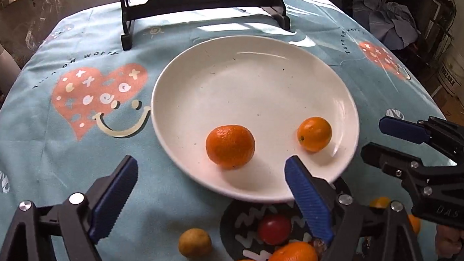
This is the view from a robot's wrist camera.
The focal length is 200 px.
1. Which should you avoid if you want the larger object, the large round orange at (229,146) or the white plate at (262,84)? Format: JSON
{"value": "the large round orange"}
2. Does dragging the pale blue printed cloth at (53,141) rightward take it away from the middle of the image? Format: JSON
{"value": "no"}
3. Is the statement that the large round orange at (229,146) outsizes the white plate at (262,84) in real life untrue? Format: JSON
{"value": "yes"}
